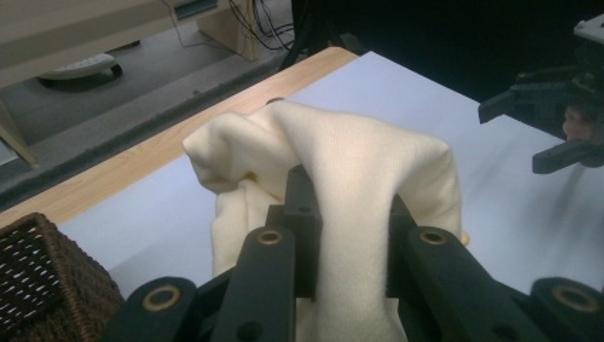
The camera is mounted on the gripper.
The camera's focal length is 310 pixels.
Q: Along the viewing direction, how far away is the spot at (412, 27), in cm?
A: 115.0
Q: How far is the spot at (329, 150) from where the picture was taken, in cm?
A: 9.2
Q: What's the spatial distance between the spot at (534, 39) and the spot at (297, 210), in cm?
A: 111.2
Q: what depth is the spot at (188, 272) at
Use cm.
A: 34.2
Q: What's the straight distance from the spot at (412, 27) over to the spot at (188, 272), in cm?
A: 117.0
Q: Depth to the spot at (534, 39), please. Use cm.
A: 87.7
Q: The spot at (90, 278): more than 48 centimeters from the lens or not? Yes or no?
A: no
